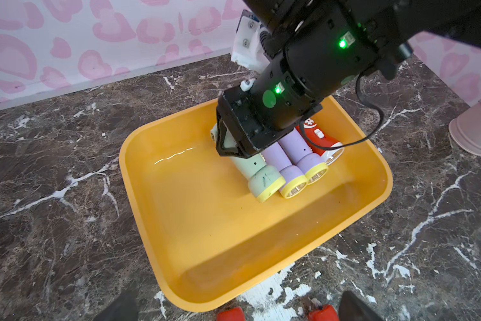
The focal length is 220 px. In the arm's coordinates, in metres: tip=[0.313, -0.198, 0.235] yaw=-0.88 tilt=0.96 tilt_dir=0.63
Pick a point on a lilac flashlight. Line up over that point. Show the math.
Lilac flashlight: at (309, 161)
Where the gripper would land: (223, 300)
Error right in the image ≈ 0.130 m
Error up in the image ≈ 0.181 m
Image right, in the arm's axes = (cos(yaw), sin(yaw)) = (cos(-0.88), sin(-0.88)) = (0.637, -0.771)
Image up, in the arm's axes = (-sin(yaw), cos(yaw)) = (0.771, 0.637)
Move = error right × image right + error up × image up = 0.130 × (0.637, -0.771) + 0.181 × (0.771, 0.637) = (0.222, 0.015) m
Goal = tip + move = (0.313, -0.198) + (0.222, 0.015) = (0.535, -0.183) m
Distance to move = √(0.222² + 0.015²) = 0.223 m
Lined up before moving (within 0.02 m)? 0.223 ≥ 0.02, so no
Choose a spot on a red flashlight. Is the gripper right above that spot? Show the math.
Red flashlight: at (324, 140)
Where the gripper would land: (223, 300)
Error right in the image ≈ 0.165 m
Error up in the image ≈ 0.224 m
Image right, in the arm's axes = (cos(yaw), sin(yaw)) = (cos(-0.88), sin(-0.88)) = (0.637, -0.771)
Image up, in the arm's axes = (-sin(yaw), cos(yaw)) = (0.771, 0.637)
Move = error right × image right + error up × image up = 0.165 × (0.637, -0.771) + 0.224 × (0.771, 0.637) = (0.278, 0.015) m
Goal = tip + move = (0.313, -0.198) + (0.278, 0.015) = (0.591, -0.183) m
Distance to move = √(0.278² + 0.015²) = 0.278 m
Lined up (within 0.02 m)? 0.278 ≥ 0.02, so no
